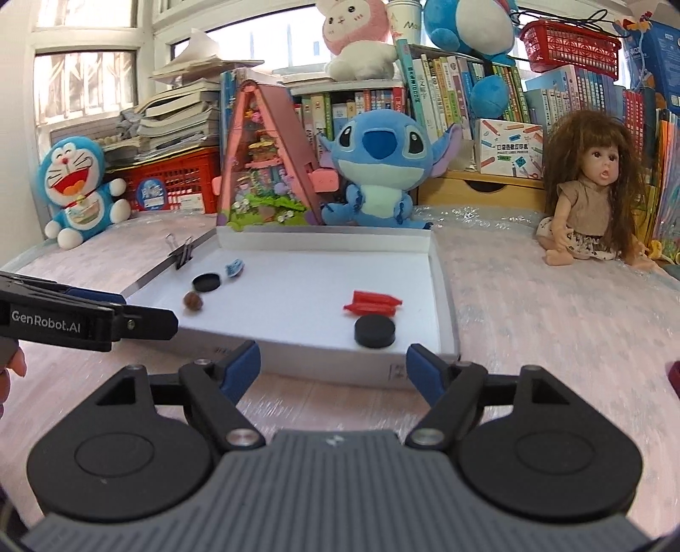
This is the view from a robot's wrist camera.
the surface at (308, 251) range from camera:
41 centimeters
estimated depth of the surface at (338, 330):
26 centimeters
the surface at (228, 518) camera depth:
3 centimeters
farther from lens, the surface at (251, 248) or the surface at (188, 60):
the surface at (188, 60)
